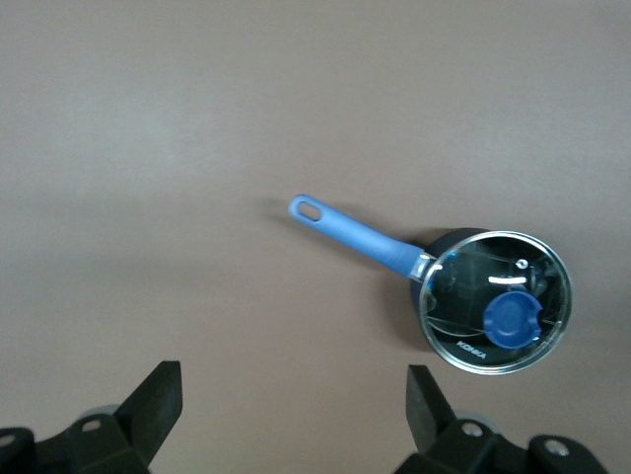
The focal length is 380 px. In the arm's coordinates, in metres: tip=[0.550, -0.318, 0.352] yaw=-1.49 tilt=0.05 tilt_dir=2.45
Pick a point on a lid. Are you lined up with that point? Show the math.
Lid: pixel (487, 288)
Going straight down, the gripper lands at: (320, 254)
Error right in the image ≈ 0.210 m
Error up in the image ≈ -0.039 m
Image right, in the arm's axes = (cos(yaw), sin(yaw)) = (cos(-1.49), sin(-1.49)) = (0.081, -0.997)
Image up, in the arm's axes = (-sin(yaw), cos(yaw)) = (0.997, 0.081)
Move = error right * image right + error up * image up = 0.210 * (0.081, -0.997) + (-0.039) * (0.997, 0.081) = (-0.022, -0.213) m
New position = tip + move = (0.550, -0.318) + (-0.022, -0.213) = (0.528, -0.531) m
Distance to move = sqrt((-0.022)^2 + (-0.213)^2) = 0.214 m
Lined up (within 0.02 m)? 0.214 >= 0.02, so no
